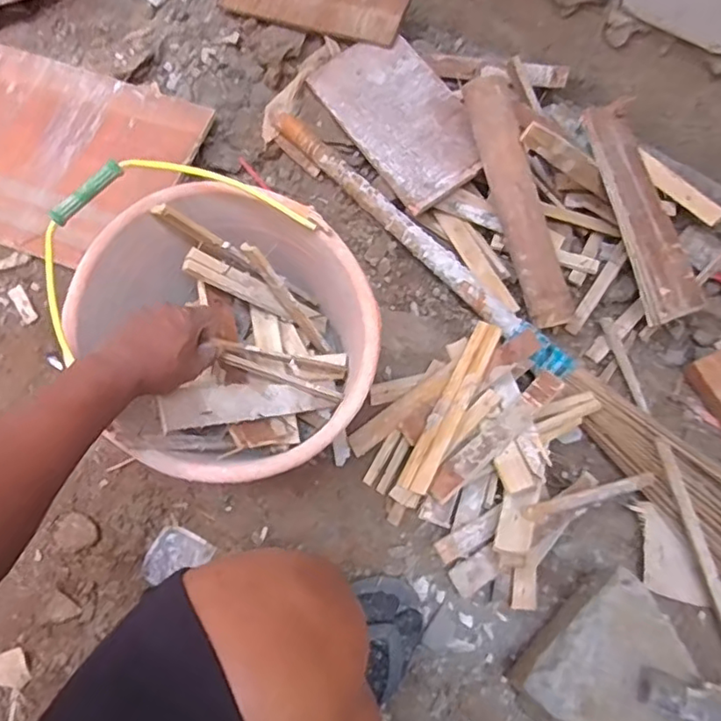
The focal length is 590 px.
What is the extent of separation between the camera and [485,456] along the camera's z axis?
698 millimetres

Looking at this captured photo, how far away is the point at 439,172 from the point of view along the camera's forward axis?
86.6 centimetres

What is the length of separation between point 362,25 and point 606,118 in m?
0.428

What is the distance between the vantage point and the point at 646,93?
87.2cm

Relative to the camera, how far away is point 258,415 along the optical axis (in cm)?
63.5

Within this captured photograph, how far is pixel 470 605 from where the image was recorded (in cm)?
71.0

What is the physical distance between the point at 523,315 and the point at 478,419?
204 millimetres

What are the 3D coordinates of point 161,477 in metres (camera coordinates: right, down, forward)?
(-0.255, 0.151, 0.758)

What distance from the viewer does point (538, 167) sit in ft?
3.013

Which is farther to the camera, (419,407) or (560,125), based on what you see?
(560,125)

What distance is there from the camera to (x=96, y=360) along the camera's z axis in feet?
1.541

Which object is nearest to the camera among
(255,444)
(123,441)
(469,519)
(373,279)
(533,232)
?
(123,441)

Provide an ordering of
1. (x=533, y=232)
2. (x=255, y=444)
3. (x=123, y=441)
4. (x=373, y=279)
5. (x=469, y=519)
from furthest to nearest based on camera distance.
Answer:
(x=373, y=279)
(x=533, y=232)
(x=469, y=519)
(x=255, y=444)
(x=123, y=441)

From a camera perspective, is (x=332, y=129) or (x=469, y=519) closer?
(x=469, y=519)

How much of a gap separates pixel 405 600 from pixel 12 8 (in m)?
1.134

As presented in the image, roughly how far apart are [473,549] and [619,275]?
0.464m

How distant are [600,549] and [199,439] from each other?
1.654 ft

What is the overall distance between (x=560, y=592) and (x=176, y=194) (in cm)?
63.9

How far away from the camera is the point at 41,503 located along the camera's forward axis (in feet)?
1.341

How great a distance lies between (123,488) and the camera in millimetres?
754

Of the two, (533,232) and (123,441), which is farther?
(533,232)

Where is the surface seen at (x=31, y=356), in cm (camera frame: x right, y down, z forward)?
(-44.8, -0.5, 80.2)

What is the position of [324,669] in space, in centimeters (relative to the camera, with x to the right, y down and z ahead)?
(-1.6, 14.1, 26.9)
